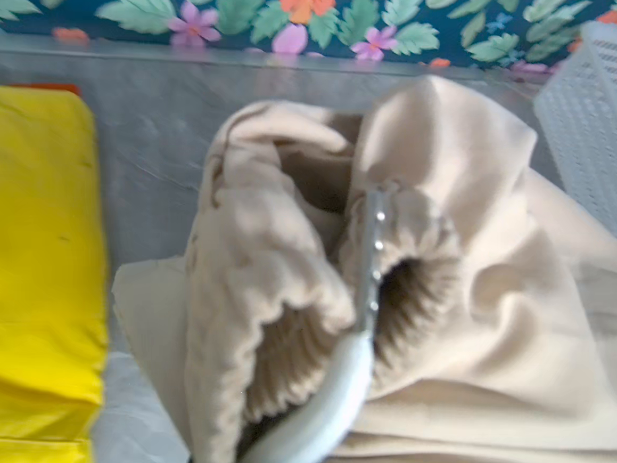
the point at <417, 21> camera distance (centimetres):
48
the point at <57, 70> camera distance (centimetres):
31
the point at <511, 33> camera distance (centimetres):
56
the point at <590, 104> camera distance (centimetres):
51
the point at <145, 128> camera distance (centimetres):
33
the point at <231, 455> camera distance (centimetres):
7
